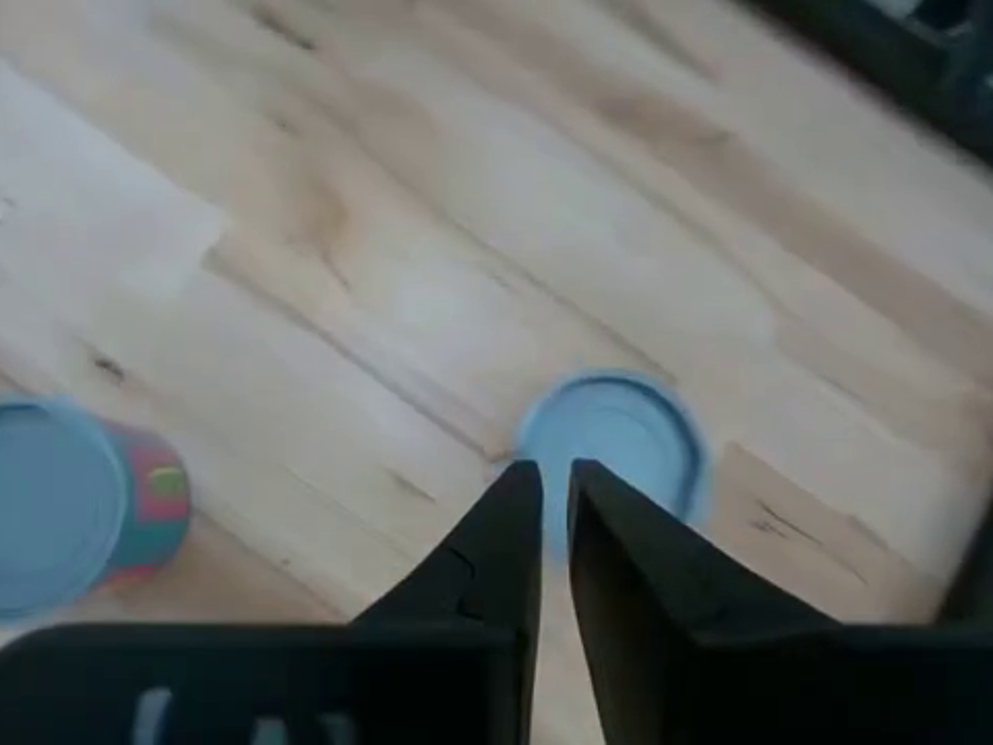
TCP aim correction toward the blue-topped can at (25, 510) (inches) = left: 6 and down: 2
